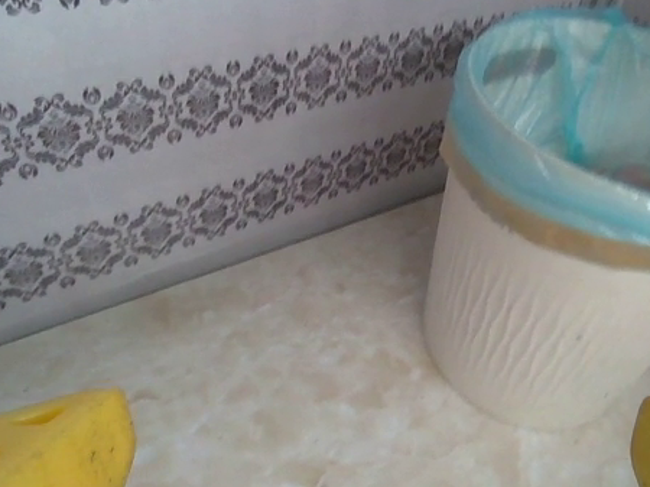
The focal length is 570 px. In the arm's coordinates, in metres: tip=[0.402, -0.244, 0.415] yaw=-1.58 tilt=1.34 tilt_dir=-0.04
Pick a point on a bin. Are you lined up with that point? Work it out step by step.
Bin: at (564, 324)
Spot straight below the gripper: below the image
Offset right in the image ≈ 0.165 m
Offset up in the image ≈ 0.221 m
Image right, in the arm's axes = (cos(yaw), sin(yaw)) = (cos(-1.58), sin(-1.58)) = (-0.009, -1.000)
Image up, in the arm's axes = (-sin(yaw), cos(yaw)) = (1.000, -0.009)
Move = offset right × image right + offset up × image up = 0.165 × (-0.009, -1.000) + 0.221 × (1.000, -0.009) = (0.220, -0.167) m
New position = tip + move = (0.402, -0.244) + (0.220, -0.167) = (0.622, -0.411) m
Distance to move = √(0.220² + (-0.167)²) = 0.276 m
Lined up (within 0.02 m)? 0.276 ≥ 0.02, so no
